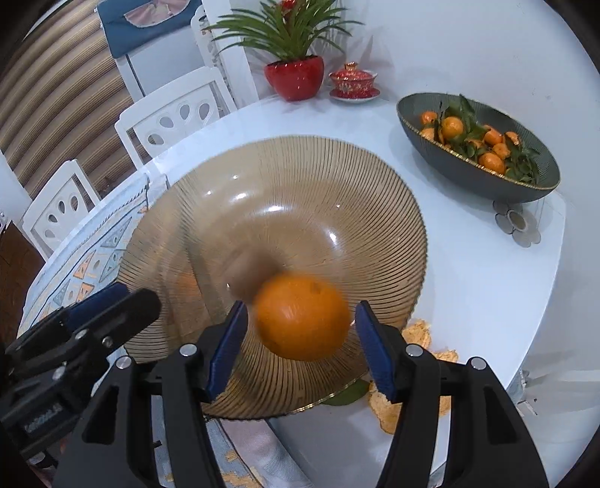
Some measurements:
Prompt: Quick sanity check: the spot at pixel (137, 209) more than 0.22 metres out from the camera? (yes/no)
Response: yes

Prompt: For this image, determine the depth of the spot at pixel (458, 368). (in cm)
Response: 6.4 centimetres

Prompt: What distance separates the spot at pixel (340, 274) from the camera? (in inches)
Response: 8.1 inches

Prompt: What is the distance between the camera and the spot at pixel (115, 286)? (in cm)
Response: 12.6 centimetres

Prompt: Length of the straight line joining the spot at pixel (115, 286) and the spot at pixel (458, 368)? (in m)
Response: 0.204 metres

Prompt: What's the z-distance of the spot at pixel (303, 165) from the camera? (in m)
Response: 0.245 metres

